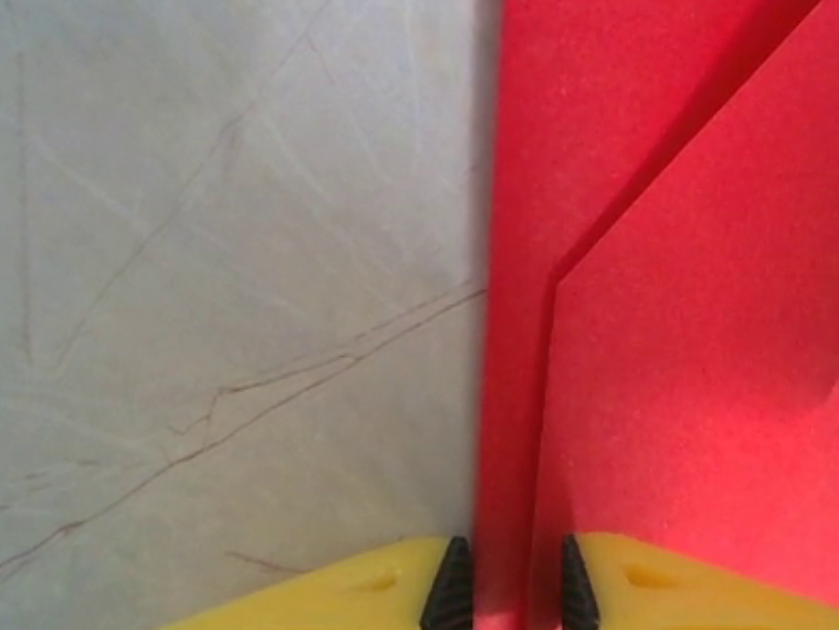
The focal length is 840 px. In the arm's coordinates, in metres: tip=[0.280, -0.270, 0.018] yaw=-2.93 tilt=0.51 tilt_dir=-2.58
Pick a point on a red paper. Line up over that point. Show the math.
Red paper: at (829, 245)
Going straight down, the gripper lands at: (507, 570)
Offset right in the picture ≈ 0.044 m
Offset up in the picture ≈ 0.033 m
Picture right, in the arm's axes = (cos(yaw), sin(yaw)) = (cos(-2.93), sin(-2.93)) = (-0.978, -0.210)
Picture up, in the arm's axes = (-sin(yaw), cos(yaw)) = (0.210, -0.978)
Move = offset right · picture right + offset up · picture up = 0.044 · (-0.978, -0.210) + 0.033 · (0.210, -0.978) = (-0.036, -0.042) m
Target = tip + move = (0.280, -0.270) + (-0.036, -0.042) = (0.244, -0.312) m
Length of the move = √((-0.036)² + (-0.042)²) = 0.055 m
Already lined up (within 0.02 m)? 0.055 ≥ 0.02, so no
